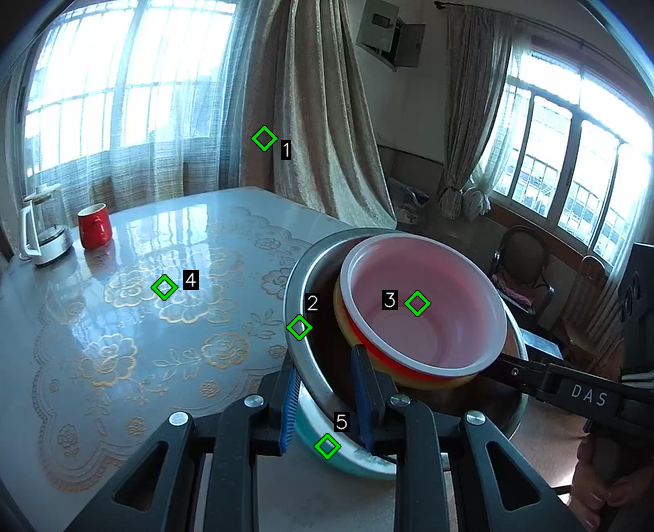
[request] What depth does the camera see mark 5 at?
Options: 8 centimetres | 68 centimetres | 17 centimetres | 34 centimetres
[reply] 17 centimetres
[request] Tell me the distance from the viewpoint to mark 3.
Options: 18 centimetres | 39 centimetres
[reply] 18 centimetres
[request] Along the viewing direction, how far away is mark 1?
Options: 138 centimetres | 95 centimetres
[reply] 95 centimetres
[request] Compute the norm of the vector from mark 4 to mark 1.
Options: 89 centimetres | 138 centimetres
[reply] 89 centimetres
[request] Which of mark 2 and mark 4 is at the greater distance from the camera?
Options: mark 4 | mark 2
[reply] mark 4
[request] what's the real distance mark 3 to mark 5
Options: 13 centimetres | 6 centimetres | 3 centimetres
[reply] 13 centimetres
